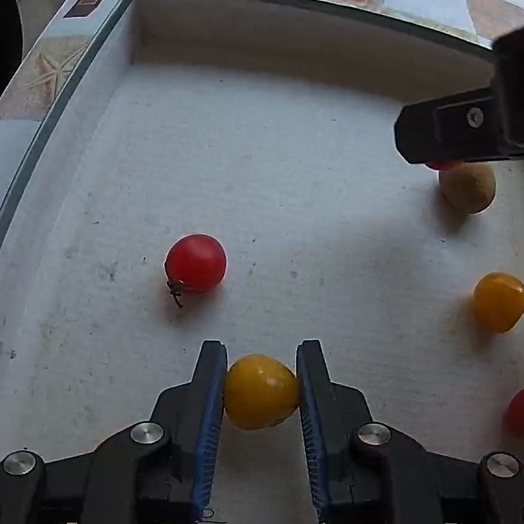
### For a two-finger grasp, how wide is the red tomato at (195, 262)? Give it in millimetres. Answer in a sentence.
The red tomato at (195, 262) is approximately 21 millimetres in width.

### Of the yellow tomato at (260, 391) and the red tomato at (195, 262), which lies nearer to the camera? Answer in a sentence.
Weighing the yellow tomato at (260, 391) against the red tomato at (195, 262) for camera distance, the nearer is the yellow tomato.

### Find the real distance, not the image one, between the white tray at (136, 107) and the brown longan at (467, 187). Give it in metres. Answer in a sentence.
A straight line from the white tray at (136, 107) to the brown longan at (467, 187) would be 0.144 metres long.

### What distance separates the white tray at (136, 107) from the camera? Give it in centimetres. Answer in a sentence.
From the viewpoint of this photo, the white tray at (136, 107) is 17.6 centimetres away.

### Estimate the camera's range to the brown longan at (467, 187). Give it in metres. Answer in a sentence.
The range from the camera to the brown longan at (467, 187) is 0.148 metres.

